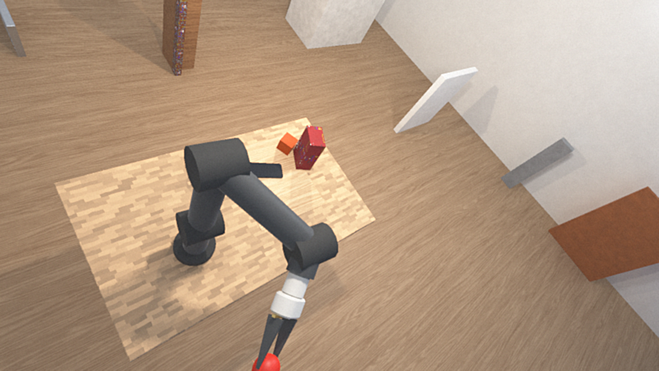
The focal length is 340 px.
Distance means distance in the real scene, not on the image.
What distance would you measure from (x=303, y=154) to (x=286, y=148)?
98 mm

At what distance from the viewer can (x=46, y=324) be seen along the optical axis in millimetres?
1473

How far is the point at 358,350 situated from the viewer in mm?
1970

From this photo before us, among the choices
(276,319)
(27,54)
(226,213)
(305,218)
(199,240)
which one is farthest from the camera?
(27,54)

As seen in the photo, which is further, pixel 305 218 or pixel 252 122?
pixel 252 122

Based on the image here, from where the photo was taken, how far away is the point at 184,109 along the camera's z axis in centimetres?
230.8

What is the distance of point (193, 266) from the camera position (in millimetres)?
1056

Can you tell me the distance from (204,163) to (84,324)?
1.400m

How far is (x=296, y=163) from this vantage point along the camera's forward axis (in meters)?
1.401

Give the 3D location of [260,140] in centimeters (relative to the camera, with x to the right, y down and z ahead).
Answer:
(-28.5, -18.4, 141.0)

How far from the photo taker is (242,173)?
69.5 cm

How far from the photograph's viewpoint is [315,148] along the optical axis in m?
1.299

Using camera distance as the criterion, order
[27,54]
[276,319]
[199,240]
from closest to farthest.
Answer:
[276,319] < [199,240] < [27,54]

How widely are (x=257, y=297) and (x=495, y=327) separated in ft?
5.732

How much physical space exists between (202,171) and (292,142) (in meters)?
0.775

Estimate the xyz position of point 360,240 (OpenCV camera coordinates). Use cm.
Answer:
(21.2, 38.0, 235.8)

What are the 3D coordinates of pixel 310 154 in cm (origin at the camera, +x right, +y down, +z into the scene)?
(-7.6, -12.2, 132.7)

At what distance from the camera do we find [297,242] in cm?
78.0

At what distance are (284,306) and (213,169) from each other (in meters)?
0.345

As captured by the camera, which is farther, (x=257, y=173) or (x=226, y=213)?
(x=257, y=173)

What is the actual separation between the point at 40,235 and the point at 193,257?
112.4cm

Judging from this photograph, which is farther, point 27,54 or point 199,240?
point 27,54

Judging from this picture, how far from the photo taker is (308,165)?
140.2 centimetres
